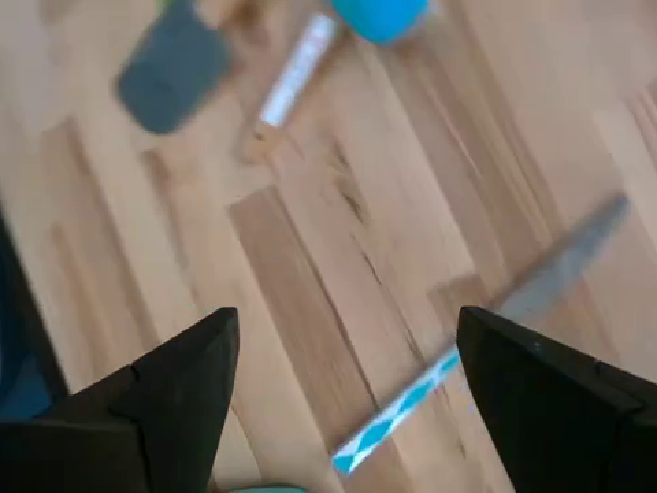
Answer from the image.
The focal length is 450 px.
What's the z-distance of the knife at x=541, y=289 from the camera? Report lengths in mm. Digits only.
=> 254
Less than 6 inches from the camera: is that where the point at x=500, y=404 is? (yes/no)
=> yes
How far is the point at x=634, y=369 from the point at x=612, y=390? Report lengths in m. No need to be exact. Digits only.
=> 0.22
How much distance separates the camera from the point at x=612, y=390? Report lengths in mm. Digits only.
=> 66
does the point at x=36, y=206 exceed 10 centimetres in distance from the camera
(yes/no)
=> yes
